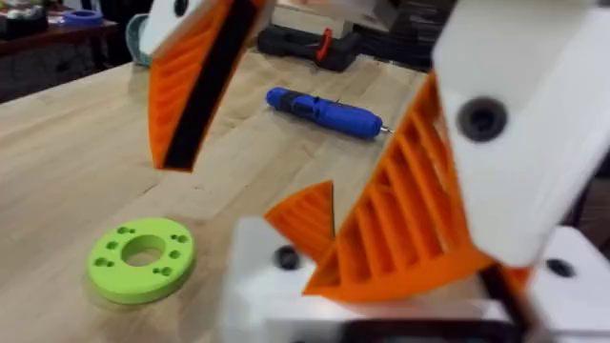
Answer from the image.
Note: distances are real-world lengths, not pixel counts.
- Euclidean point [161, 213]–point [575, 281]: 0.37 m
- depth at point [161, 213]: 0.38 m
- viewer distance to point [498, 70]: 0.06 m
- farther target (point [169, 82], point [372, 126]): point [372, 126]
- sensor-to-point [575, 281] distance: 0.08 m
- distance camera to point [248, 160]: 0.48 m
